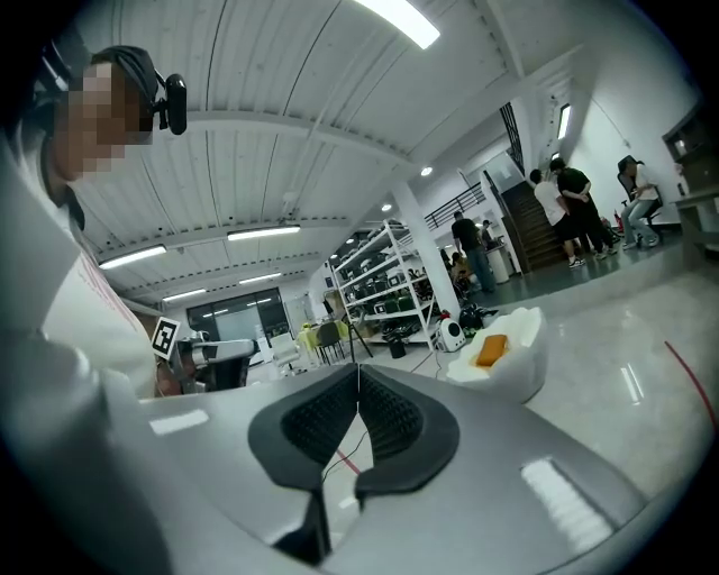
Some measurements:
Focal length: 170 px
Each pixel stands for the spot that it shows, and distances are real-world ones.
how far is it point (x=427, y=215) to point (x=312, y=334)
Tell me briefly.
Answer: As the crow flies, point (x=427, y=215) to point (x=312, y=334) is 7.763 m.
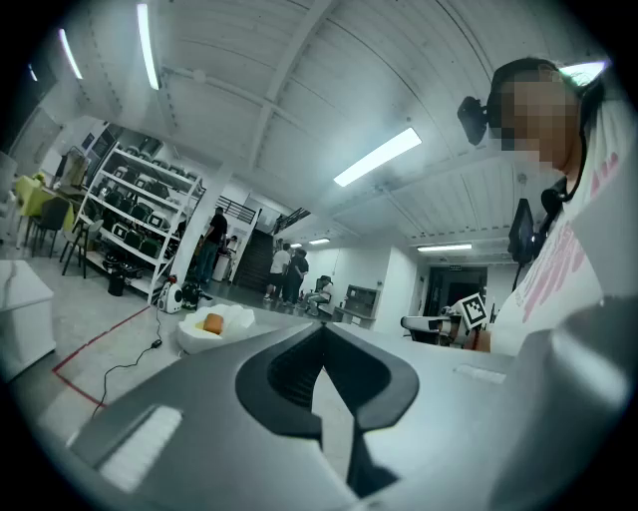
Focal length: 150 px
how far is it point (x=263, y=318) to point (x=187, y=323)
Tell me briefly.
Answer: As the crow flies, point (x=263, y=318) to point (x=187, y=323) is 1.601 m.
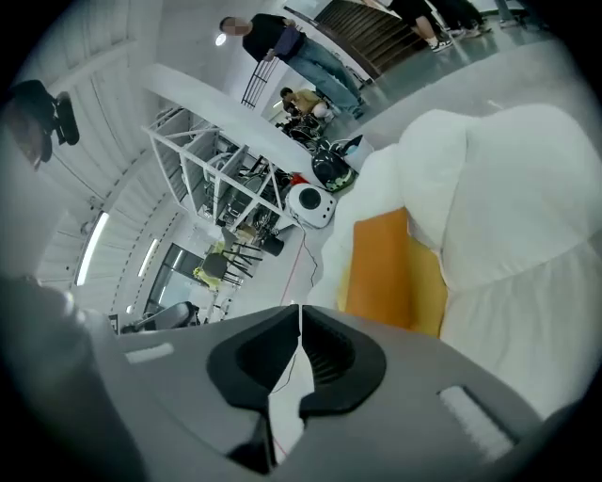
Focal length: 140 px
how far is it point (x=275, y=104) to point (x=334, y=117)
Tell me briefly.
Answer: As the crow flies, point (x=275, y=104) to point (x=334, y=117) is 6.701 m.
